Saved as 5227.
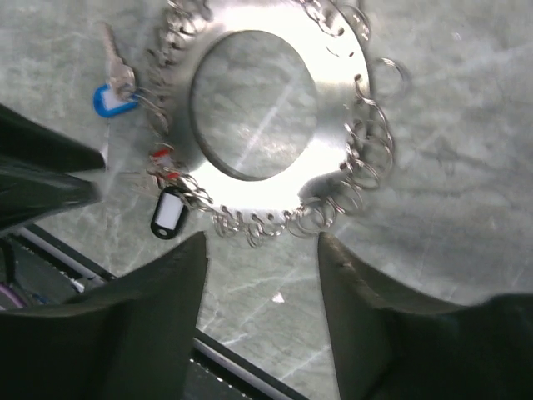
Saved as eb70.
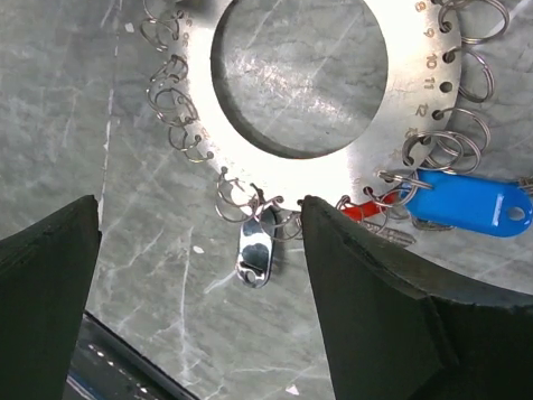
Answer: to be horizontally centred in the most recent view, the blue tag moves left.
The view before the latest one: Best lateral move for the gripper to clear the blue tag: right.
